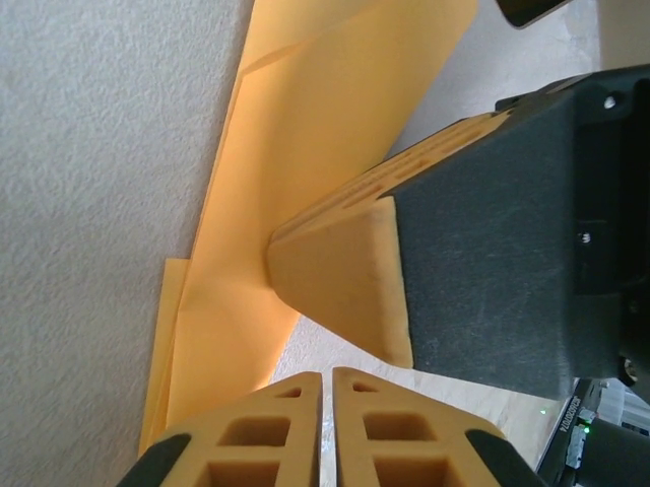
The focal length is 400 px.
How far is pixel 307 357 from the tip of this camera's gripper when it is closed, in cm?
2.5

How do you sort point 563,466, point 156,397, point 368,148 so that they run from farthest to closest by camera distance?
point 563,466 > point 368,148 > point 156,397

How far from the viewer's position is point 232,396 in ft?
0.328

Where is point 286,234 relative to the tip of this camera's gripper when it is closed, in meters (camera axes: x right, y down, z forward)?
(-0.009, -0.036, 0.001)

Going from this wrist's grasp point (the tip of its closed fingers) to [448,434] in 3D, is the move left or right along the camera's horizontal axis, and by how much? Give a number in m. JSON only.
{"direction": "right", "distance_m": 0.019}

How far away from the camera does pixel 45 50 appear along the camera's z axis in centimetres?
6.5

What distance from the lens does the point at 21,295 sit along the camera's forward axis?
67 mm

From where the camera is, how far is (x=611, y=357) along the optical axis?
82mm

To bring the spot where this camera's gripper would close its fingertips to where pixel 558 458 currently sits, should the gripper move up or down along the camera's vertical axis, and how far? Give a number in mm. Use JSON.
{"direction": "down", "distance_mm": 157}

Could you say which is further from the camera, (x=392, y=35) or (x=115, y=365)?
(x=392, y=35)

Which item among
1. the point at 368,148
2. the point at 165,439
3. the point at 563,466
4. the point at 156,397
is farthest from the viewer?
the point at 563,466

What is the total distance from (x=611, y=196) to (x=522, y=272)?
0.023 metres

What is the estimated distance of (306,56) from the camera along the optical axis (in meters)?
0.103

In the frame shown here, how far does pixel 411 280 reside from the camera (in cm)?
7.5

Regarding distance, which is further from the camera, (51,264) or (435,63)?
(435,63)

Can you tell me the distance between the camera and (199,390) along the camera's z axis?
93mm

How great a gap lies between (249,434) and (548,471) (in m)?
0.379

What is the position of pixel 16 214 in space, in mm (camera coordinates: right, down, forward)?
(-51, -4, 65)

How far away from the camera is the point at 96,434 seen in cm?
7.9

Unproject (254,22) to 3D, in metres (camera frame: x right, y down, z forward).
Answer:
(-0.015, -0.050, 0.091)

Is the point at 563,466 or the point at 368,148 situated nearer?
the point at 368,148

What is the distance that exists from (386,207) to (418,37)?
93 mm

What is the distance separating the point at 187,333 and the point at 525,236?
0.240 ft

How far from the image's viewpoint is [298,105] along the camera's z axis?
10.3 cm

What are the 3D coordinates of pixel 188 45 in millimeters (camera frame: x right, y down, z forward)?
(-27, -40, 81)

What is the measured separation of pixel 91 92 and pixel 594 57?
34.0 centimetres

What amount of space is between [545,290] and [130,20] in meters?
0.093
